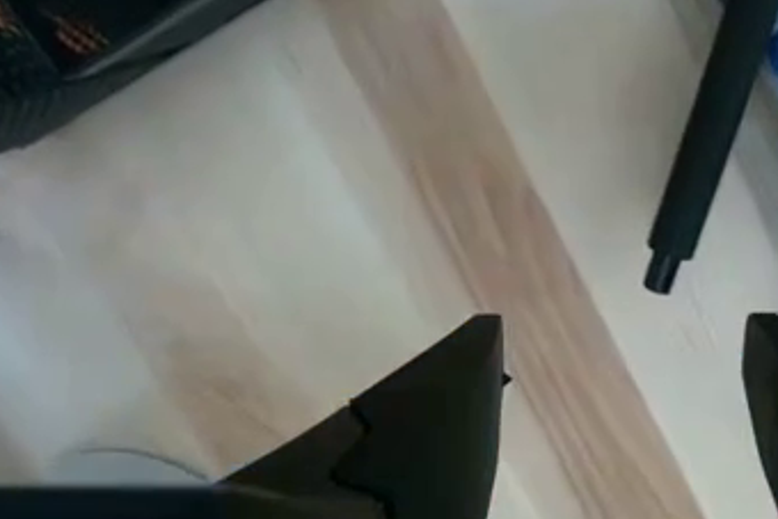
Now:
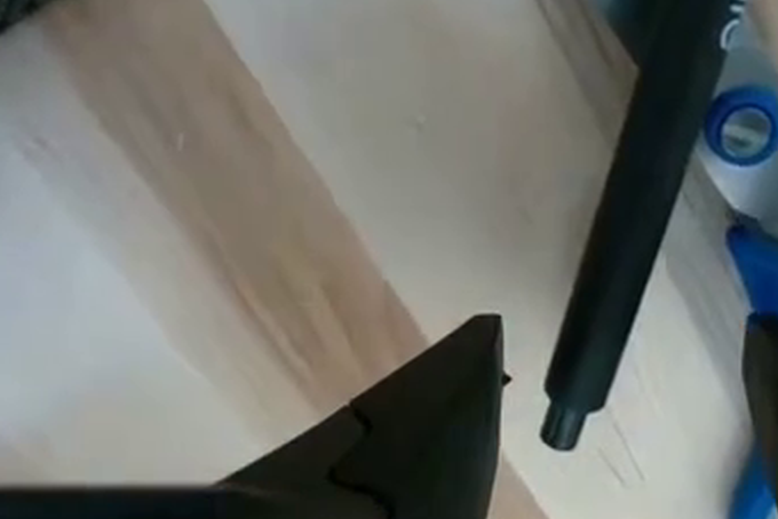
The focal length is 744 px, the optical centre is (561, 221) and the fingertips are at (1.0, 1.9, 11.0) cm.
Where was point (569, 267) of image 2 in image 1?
[667, 166]
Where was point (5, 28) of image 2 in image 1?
out of view
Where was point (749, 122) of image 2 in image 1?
out of view
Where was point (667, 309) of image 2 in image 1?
[738, 198]
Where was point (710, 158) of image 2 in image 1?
[772, 74]
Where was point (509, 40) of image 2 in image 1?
out of view
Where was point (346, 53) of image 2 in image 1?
[519, 1]
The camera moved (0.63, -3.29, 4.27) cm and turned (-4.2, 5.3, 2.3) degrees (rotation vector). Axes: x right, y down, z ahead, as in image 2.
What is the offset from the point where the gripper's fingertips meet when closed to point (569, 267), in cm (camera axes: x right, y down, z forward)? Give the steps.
Same point in image 1: (667, 166)
Lens distortion: small
Corrected for the turn = (667, 166) rotated by (4.2, -5.3, -2.3) degrees = (595, 109)
Disparity in y = 109 - 267 = -158 px
Pixels from centre = 109 - 221 = -112 px
Depth = (focal length · move down - pixels from centre · move ahead) / disparity = (744 · (-3.29) - (-112) · 4.27) / (-158) = (-2447.76 - (-478.24)) / (-158) = -1969.52 / (-158) = 12.5 cm
Right of the camera = (x - centre x) · depth / focal length = (569 - 561) · 12.5 / 744 = 0.1 cm
Down from the camera = (y - centre y) · depth / focal length = (267 - 221) · 12.5 / 744 = 0.8 cm
From the fingertips = (right, down, depth) - fingertips = (0.1, 0.8, 12.5) - (1.0, 1.9, 11.0) = (-0.9, -1.1, 1.5) cm
Would the fingertips close on that exact spot? no
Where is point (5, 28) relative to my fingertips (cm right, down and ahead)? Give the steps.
Same point in image 1: out of view, so can't triangulate
Depth ≈ 10.0 cm
Right of the camera = (x - centre x) · depth / focal length = (5 - 561) · 10.0 / 744 = -7.5 cm
Down from the camera = (y - centre y) · depth / focal length = (28 - 221) · 10.0 / 744 = -2.6 cm
From the fingertips = (right, down, depth) - fingertips = (-7.5, -2.6, 10.0) - (1.0, 1.9, 11.0) = (-8.5, -4.5, -1.0) cm
Would the fingertips close on that exact spot? no
